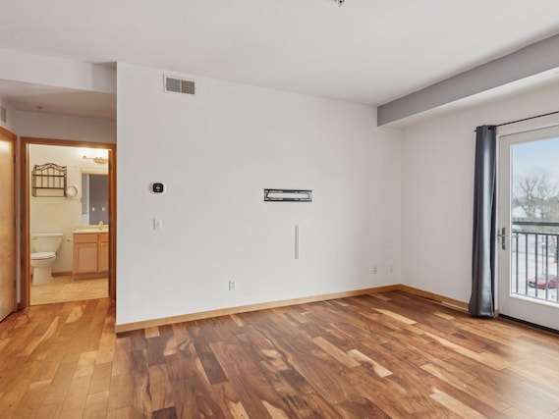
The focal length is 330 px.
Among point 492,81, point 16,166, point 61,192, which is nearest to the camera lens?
point 492,81

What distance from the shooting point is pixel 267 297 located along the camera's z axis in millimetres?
4197

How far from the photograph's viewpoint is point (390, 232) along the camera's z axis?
5.11m

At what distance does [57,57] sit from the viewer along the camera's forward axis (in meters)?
3.32

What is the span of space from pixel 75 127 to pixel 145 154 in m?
1.59

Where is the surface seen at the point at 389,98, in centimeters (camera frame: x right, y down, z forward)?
(152, -153, 456)

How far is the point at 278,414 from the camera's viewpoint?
80.7 inches

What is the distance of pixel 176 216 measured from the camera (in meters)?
3.70

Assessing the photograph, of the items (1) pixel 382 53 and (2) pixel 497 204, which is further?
(2) pixel 497 204

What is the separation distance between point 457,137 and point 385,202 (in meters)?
1.33

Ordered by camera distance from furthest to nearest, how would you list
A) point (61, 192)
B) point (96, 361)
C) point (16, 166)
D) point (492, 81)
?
point (61, 192), point (16, 166), point (492, 81), point (96, 361)

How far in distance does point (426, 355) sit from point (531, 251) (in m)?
1.86

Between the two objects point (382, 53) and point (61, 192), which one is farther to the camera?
point (61, 192)

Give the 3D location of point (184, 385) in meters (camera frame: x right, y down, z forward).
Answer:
(-0.68, 1.26, 2.39)

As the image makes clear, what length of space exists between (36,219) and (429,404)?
6607 millimetres

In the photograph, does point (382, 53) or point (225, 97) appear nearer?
point (382, 53)

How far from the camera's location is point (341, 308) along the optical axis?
4191 millimetres

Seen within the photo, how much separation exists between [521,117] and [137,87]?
413 cm

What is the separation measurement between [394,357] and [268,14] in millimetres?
2973

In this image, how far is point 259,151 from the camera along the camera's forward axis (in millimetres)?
4147

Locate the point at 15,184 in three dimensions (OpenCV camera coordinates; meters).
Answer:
(-3.24, -0.30, 4.11)

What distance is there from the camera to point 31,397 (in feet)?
7.38

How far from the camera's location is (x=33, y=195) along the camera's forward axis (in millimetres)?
5938
